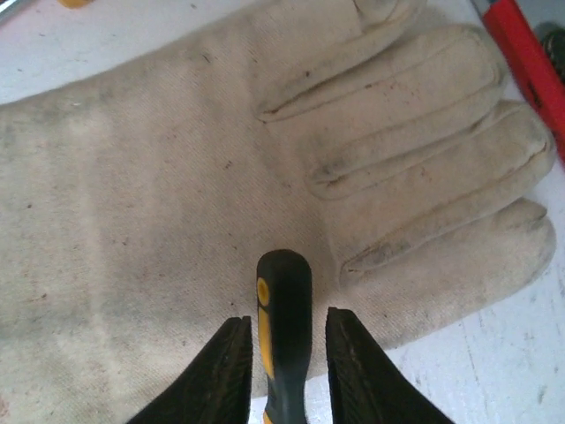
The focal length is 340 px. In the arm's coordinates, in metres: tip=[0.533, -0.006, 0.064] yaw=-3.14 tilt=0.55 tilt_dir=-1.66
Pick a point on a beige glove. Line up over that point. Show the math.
Beige glove: at (266, 132)
Going straight down, the gripper lands at: (282, 323)
Offset right in the image ≈ -0.005 m
Offset up in the image ≈ 0.063 m
Image right, in the arm's axes = (cos(yaw), sin(yaw)) = (cos(-3.14), sin(-3.14)) = (-1.000, -0.002)
Image up, in the arm's axes = (-sin(yaw), cos(yaw)) = (0.002, -1.000)
Move = offset right × image right + offset up × image up = -0.005 × (-1.000, -0.002) + 0.063 × (0.002, -1.000) = (0.005, -0.063) m
Target = tip + move = (0.533, -0.006) + (0.005, -0.063) = (0.538, -0.069) m
Length of the move = √(0.005² + (-0.063)²) = 0.063 m
Lined up to begin with (within 0.02 m)? 0.063 ≥ 0.02, so no
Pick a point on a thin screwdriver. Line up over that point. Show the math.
Thin screwdriver: at (283, 271)
Going straight down, the gripper lands at: (282, 323)
Offset right in the image ≈ 0.001 m
Offset up in the image ≈ 0.015 m
Image right, in the arm's axes = (cos(yaw), sin(yaw)) = (cos(-3.14), sin(-3.14)) = (-1.000, -0.002)
Image up, in the arm's axes = (-sin(yaw), cos(yaw)) = (0.002, -1.000)
Move = offset right × image right + offset up × image up = 0.001 × (-1.000, -0.002) + 0.015 × (0.002, -1.000) = (-0.001, -0.015) m
Target = tip + move = (0.533, -0.006) + (-0.001, -0.015) = (0.532, -0.021) m
Length of the move = √((-0.001)² + (-0.015)²) = 0.015 m
Lined up to begin with (within 0.02 m)? 0.015 < 0.02, so yes
